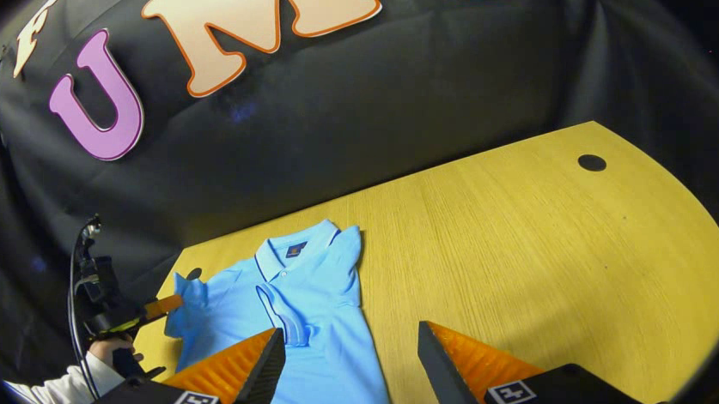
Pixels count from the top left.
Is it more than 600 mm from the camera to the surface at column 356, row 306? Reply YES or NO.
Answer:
NO
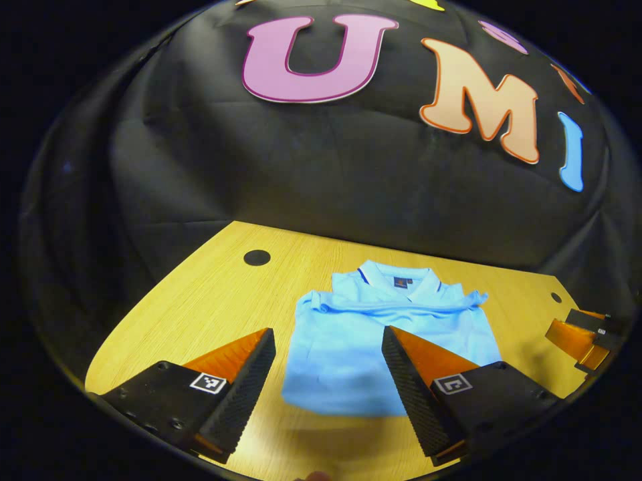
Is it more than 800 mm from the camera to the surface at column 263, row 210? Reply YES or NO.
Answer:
NO
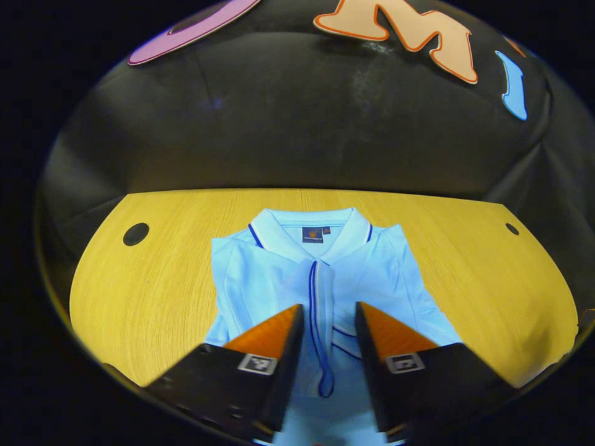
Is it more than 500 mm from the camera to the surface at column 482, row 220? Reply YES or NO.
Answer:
NO
